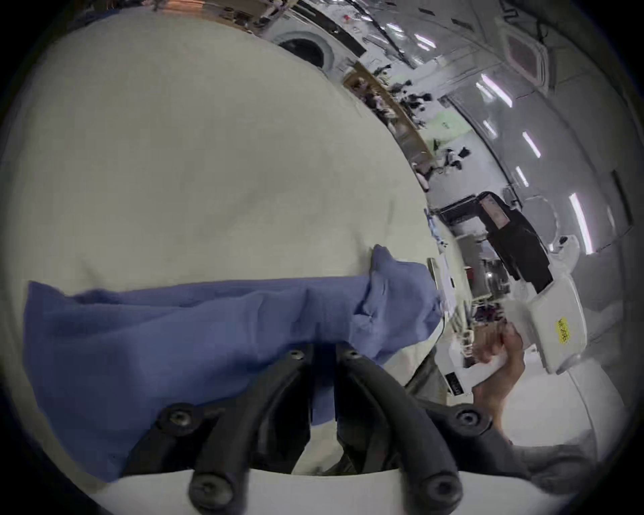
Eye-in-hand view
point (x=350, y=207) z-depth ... 10 in
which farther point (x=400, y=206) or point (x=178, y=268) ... point (x=400, y=206)
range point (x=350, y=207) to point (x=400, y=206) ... 10 in
